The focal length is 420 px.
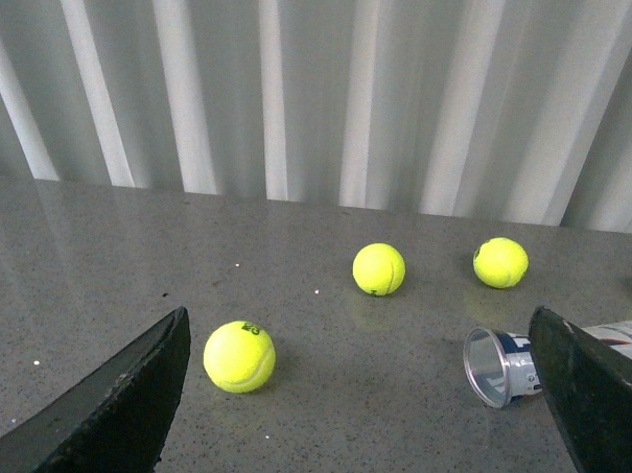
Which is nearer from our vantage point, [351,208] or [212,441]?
[212,441]

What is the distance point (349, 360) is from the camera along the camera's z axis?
44.4 cm

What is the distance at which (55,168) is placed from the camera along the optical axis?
78.9 centimetres

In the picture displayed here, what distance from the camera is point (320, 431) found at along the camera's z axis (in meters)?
0.372

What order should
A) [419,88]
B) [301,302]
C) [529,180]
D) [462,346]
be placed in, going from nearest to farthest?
[462,346] < [301,302] < [419,88] < [529,180]

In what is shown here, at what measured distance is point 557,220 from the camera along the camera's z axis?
733 millimetres

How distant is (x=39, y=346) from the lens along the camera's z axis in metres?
0.438

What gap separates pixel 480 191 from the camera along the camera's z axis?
2.386 ft

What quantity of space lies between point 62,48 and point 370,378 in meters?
0.688

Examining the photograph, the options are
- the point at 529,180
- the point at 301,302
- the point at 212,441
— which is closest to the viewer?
the point at 212,441

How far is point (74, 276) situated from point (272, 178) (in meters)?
0.349

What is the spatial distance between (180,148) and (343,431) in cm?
55.4

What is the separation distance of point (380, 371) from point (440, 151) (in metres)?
0.398

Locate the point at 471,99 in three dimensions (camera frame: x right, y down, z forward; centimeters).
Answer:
(23.5, -20.7, 62.6)

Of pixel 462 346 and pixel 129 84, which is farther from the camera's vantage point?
pixel 129 84

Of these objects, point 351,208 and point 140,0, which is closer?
point 140,0

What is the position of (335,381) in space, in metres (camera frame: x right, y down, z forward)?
(0.020, 0.147, 0.420)

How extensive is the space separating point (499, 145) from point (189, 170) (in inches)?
21.15

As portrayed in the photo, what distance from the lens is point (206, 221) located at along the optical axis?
26.83 inches

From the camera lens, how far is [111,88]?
2.176 ft

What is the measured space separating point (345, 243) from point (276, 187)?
7.34 inches

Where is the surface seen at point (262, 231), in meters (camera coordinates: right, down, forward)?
(-0.085, -0.008, 0.665)

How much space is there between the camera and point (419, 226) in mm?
711
